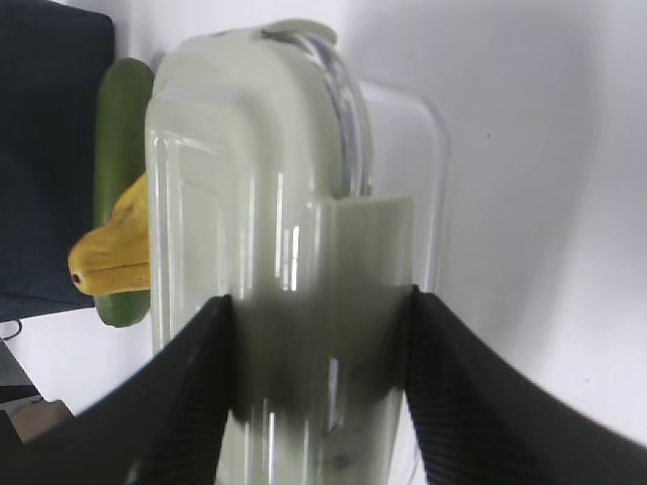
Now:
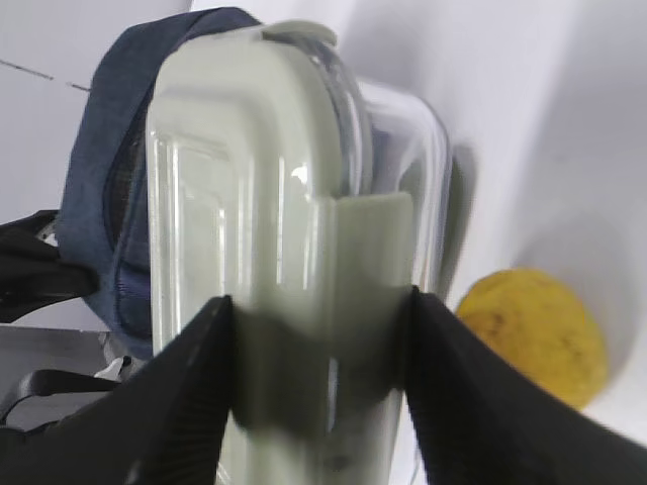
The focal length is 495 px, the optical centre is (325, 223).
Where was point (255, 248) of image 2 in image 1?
moved
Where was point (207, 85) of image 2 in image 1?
moved
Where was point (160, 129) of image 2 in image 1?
moved
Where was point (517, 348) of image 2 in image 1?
[132, 222]
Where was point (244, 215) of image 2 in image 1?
moved
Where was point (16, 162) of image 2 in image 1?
out of view
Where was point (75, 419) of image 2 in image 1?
on the gripper
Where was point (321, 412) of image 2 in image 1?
moved
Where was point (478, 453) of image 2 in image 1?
on the gripper
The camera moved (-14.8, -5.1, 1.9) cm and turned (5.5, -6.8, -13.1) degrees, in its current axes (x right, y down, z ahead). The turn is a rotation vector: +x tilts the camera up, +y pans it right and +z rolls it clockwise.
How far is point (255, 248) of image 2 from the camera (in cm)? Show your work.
Same point in image 1: it moved, so can't triangulate
Estimated depth ≈ 9.9 cm
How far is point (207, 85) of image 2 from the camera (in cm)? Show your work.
Same point in image 1: it moved, so can't triangulate
Estimated depth ≈ 11.4 cm
